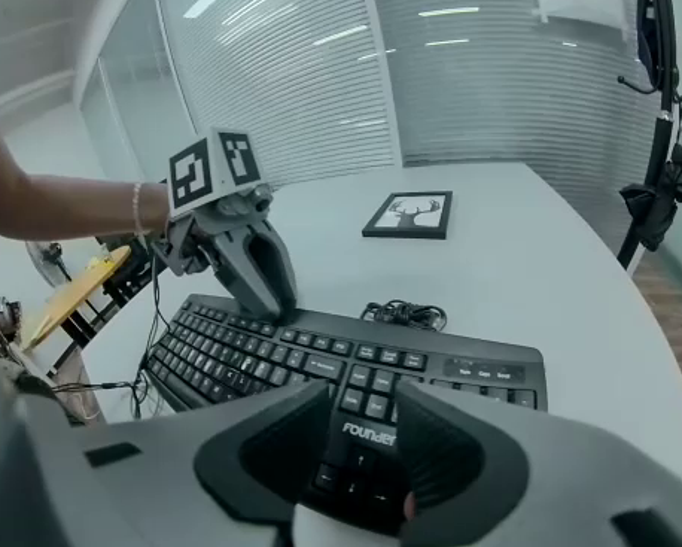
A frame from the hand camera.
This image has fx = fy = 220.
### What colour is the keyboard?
The keyboard is black.

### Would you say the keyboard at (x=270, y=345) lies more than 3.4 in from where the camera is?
Yes.

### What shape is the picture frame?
Rectangular

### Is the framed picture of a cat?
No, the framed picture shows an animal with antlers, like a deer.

